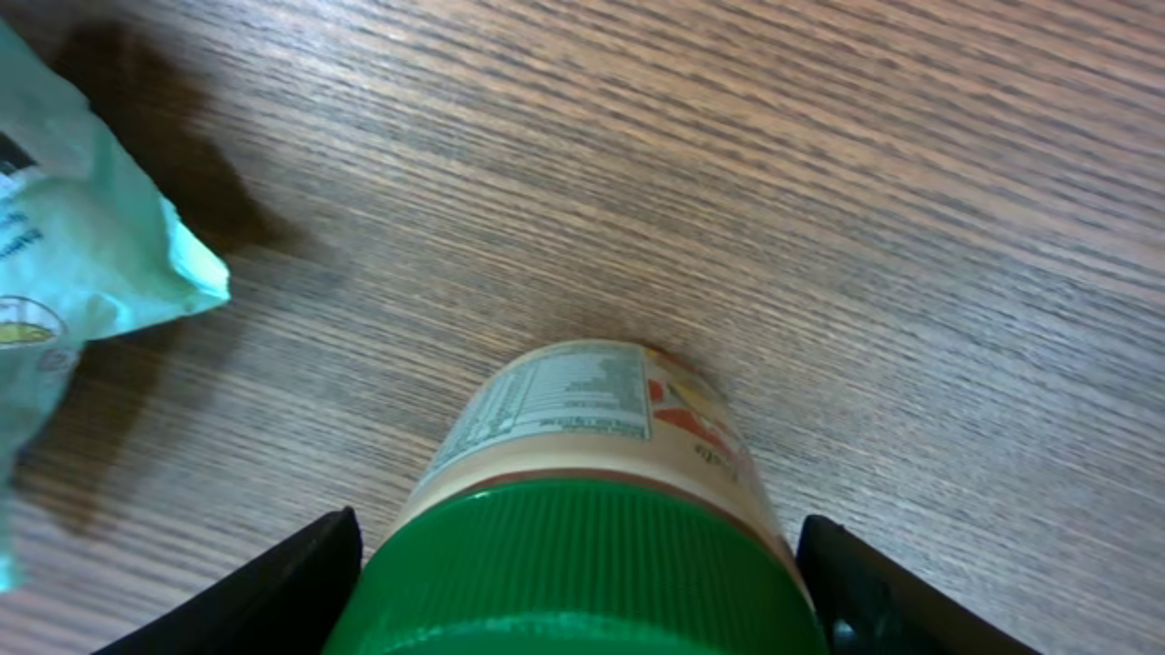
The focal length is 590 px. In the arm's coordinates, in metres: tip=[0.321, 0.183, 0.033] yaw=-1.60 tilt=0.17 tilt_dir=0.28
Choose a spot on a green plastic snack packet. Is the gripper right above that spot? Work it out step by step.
Green plastic snack packet: at (111, 272)
Where the gripper would land: (587, 425)
Error right in the picture ≈ -0.082 m
Error up in the picture ≈ 0.041 m
Picture right, in the arm's axes = (cos(yaw), sin(yaw)) = (cos(-1.60), sin(-1.60)) = (-0.029, -1.000)
Picture up, in the arm's axes = (-sin(yaw), cos(yaw)) = (1.000, -0.029)
Move = error right · picture right + error up · picture up = -0.082 · (-0.029, -1.000) + 0.041 · (1.000, -0.029) = (0.043, 0.081) m
Goal = tip + move = (0.321, 0.183) + (0.043, 0.081) = (0.364, 0.264) m
Length of the move = √(0.043² + 0.081²) = 0.092 m
Lined up (within 0.02 m)? 0.092 ≥ 0.02, so no
